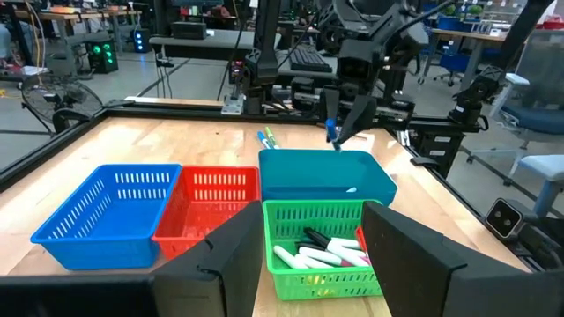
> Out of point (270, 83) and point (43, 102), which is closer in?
Point (270, 83)
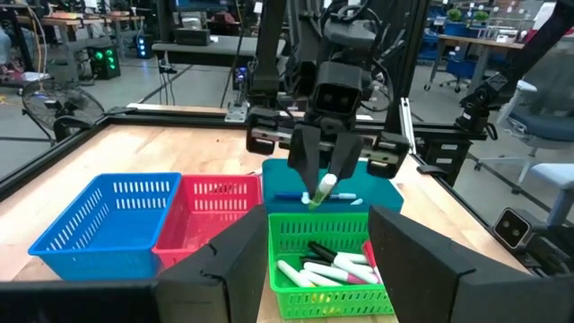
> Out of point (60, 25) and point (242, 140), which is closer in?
Point (242, 140)
